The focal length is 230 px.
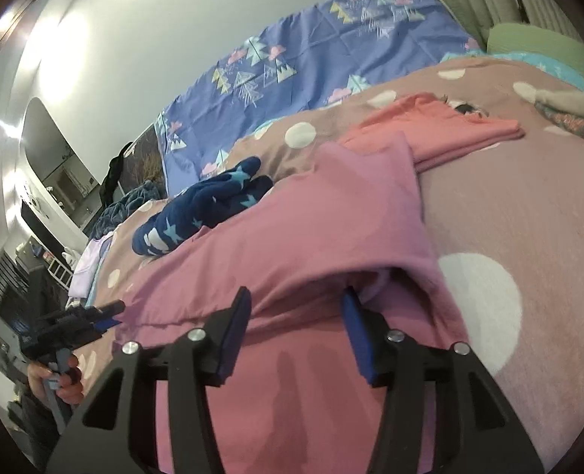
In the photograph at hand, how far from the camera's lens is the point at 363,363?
0.239 ft

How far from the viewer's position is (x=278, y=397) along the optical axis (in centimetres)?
10.6

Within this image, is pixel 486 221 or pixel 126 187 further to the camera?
pixel 126 187

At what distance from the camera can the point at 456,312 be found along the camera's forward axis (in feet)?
0.271

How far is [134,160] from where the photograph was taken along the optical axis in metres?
1.080

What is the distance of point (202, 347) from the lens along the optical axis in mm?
71

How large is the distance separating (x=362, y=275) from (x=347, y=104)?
0.485 metres

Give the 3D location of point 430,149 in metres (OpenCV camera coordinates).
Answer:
(0.125, -0.078, 0.171)

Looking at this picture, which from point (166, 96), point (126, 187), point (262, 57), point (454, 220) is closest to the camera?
point (454, 220)

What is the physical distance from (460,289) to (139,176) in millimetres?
1457

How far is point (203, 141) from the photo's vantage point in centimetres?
92.9

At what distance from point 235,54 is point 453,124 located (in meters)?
0.954

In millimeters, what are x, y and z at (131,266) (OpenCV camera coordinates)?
(-465, 88, 552)

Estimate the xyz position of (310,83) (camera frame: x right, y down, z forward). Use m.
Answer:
(0.070, -0.575, 0.731)

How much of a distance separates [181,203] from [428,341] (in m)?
0.417

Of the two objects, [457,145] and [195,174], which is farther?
[195,174]

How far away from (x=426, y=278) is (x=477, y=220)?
5.8cm

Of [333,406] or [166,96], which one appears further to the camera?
[166,96]

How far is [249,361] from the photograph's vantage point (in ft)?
0.438

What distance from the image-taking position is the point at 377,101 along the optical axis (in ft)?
1.338

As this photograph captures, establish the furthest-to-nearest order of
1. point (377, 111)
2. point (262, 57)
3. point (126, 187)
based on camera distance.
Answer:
point (126, 187)
point (262, 57)
point (377, 111)

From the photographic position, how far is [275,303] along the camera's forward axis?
0.136 metres

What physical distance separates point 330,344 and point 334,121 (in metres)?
0.462
